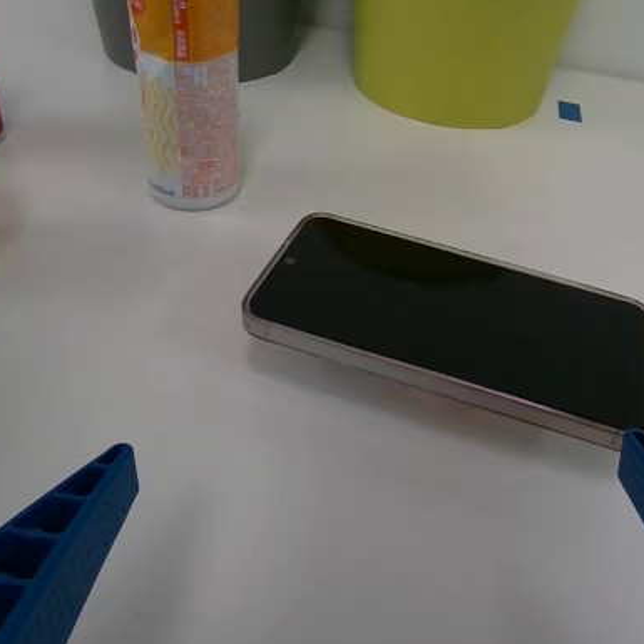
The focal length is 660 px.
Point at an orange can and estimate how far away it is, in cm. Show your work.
Pixel: (184, 5)
Edges: (137, 73), (235, 70)
Size in pixels = sqrt((235 - 137)**2 + (73 - 70)**2) = 98 px
Real size ~ 4.8 cm
Distance from the camera = focal length * real size / size in pixels = 660 * 4.8 / 98 = 32.3 cm
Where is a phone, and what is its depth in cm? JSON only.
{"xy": [547, 352], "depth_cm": 25.6}
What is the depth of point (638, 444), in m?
0.14
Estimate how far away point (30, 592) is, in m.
0.10
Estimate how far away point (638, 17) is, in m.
0.59
